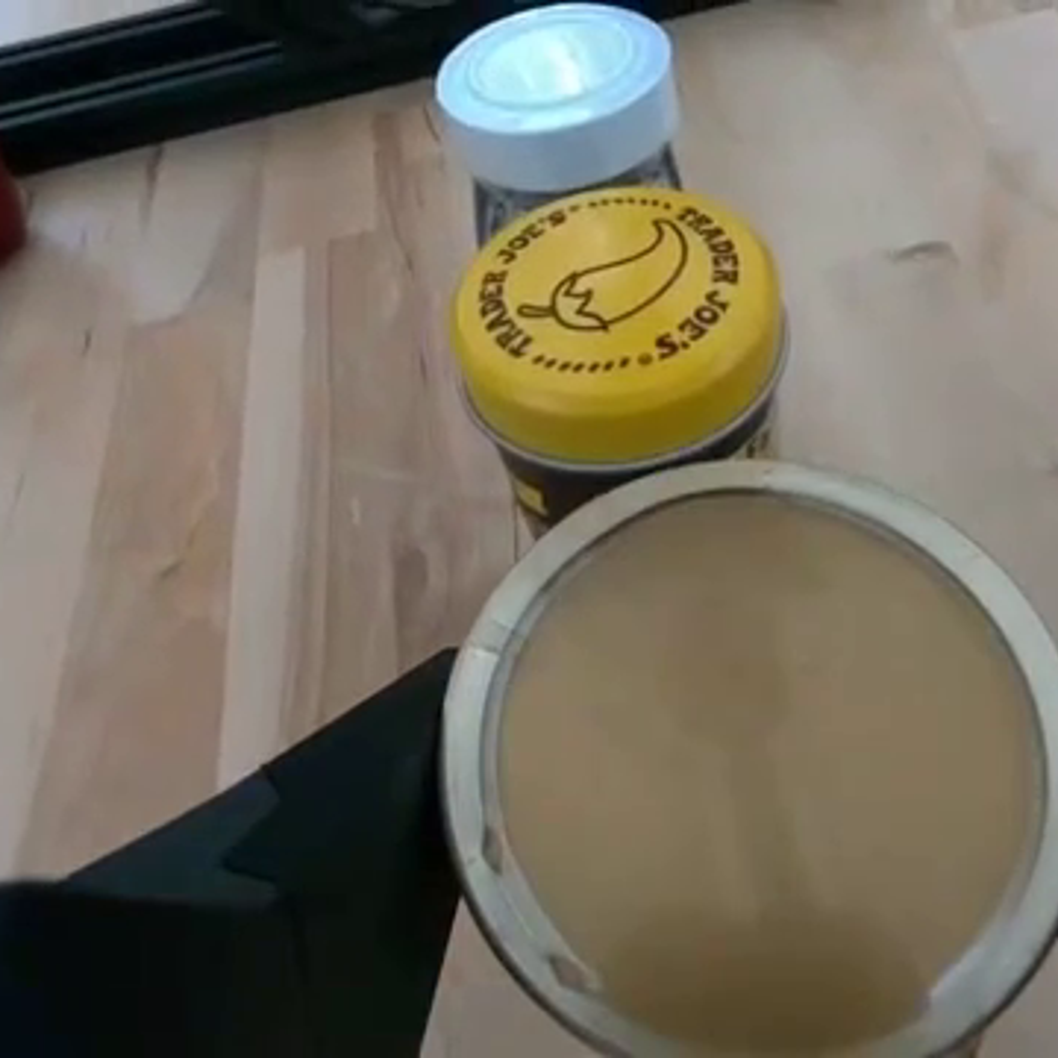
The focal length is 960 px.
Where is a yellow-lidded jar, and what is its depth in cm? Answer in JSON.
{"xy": [618, 312], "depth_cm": 13.2}
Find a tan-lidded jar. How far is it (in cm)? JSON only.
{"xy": [762, 747], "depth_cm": 8.6}
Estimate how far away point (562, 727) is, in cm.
8.8
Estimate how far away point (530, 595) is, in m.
0.094
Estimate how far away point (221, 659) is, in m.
0.239
